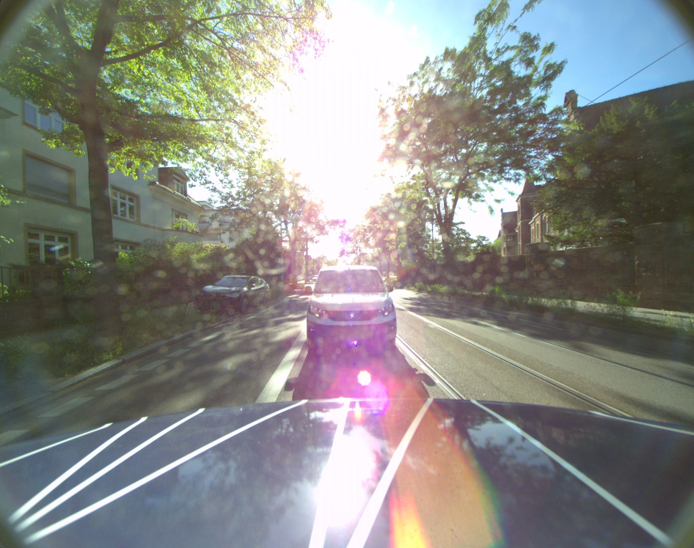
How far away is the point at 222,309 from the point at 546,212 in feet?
62.5

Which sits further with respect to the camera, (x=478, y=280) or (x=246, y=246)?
(x=246, y=246)

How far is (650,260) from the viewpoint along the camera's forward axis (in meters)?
7.96

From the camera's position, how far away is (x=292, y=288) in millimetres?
23149

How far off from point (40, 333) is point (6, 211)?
24.3 ft

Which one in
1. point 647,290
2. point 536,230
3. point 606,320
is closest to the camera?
point 606,320

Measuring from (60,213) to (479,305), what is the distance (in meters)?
20.6

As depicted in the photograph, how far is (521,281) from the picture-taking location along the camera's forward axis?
1374 cm

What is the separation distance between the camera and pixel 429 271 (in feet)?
90.1

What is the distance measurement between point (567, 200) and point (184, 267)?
853 inches

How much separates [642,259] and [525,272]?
17.1ft

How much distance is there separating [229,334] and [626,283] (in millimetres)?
13688

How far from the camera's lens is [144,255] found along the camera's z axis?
10797 mm

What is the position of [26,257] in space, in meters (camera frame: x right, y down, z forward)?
(-13.77, -0.83, 10.42)

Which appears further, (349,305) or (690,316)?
(690,316)

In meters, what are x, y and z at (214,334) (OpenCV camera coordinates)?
(-4.07, 1.76, 7.39)

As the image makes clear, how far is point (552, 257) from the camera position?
11.7 meters

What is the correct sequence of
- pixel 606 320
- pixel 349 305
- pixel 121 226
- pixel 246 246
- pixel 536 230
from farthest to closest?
pixel 536 230, pixel 246 246, pixel 121 226, pixel 606 320, pixel 349 305

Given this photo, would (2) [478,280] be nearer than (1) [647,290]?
No

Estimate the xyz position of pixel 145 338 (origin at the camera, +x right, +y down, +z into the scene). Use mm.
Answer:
(-4808, 1465, 5780)

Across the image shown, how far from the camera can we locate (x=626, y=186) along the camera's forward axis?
1182 cm

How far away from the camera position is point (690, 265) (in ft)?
23.5

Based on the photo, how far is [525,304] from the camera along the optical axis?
893 cm
